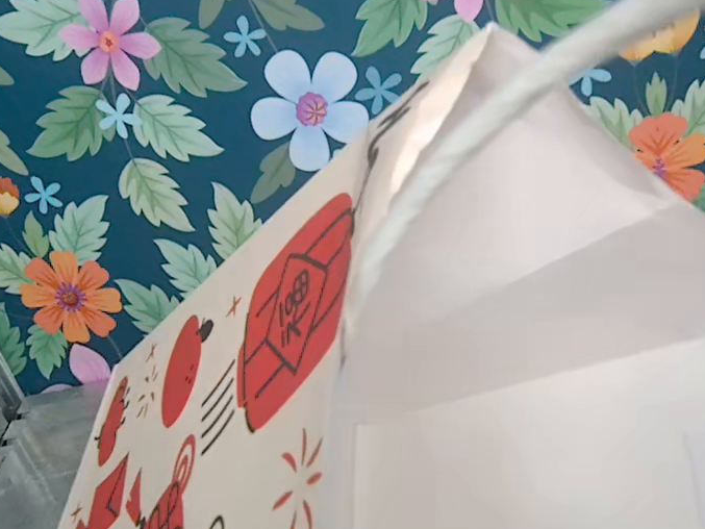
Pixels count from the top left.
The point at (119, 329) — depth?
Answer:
approx. 61.2 cm
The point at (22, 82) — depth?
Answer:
approx. 50.7 cm
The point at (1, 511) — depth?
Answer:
approx. 51.1 cm
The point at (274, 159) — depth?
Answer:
approx. 53.7 cm
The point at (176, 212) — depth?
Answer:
approx. 55.9 cm
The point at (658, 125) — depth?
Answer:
approx. 52.4 cm
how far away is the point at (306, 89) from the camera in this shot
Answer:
approx. 51.2 cm
